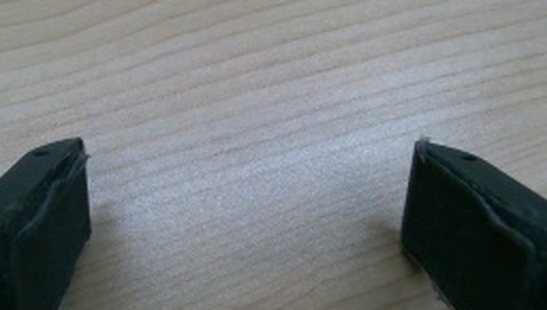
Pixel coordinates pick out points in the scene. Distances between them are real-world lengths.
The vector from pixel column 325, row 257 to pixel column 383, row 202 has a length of twenty-one millimetres.
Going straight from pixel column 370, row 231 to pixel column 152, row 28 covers eighty-two millimetres.
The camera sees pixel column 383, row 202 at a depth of one hundred nineteen millimetres.
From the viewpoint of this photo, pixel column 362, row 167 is one hundred twenty-two millimetres away.
